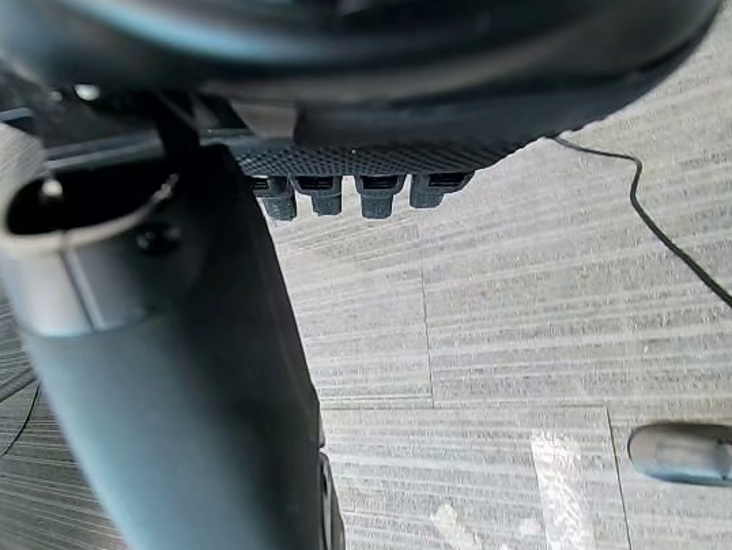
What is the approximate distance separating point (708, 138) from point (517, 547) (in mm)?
602

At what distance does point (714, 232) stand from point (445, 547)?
57.2 cm

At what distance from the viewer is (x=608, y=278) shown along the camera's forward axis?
57.7 centimetres

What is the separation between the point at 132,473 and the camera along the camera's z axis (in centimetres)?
5.3

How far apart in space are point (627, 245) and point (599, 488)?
0.322m

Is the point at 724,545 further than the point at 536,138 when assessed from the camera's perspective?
Yes

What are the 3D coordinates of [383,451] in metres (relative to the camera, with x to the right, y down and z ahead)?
(0.028, 0.305, 0.708)

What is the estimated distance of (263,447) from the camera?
0.204 ft

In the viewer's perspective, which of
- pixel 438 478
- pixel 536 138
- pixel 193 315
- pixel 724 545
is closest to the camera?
pixel 193 315

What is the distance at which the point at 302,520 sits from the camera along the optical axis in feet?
0.233

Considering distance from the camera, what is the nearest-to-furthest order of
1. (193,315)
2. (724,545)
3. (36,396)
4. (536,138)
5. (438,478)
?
1. (193,315)
2. (536,138)
3. (724,545)
4. (438,478)
5. (36,396)

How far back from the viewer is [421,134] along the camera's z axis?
0.077 metres

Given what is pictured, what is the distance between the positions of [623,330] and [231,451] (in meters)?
0.618

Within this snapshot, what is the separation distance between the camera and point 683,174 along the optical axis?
55.4cm

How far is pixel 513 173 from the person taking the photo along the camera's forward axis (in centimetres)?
67.0

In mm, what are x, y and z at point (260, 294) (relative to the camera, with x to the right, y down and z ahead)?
(-16, 3, 63)

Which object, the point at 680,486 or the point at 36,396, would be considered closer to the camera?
the point at 680,486

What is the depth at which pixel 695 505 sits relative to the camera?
1.617 ft

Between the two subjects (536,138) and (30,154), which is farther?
(30,154)

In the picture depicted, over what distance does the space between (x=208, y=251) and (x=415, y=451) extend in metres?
0.699

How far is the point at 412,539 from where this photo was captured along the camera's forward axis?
656mm

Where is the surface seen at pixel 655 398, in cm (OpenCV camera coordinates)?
(36.2, 15.5, 53.1)

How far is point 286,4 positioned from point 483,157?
55 mm
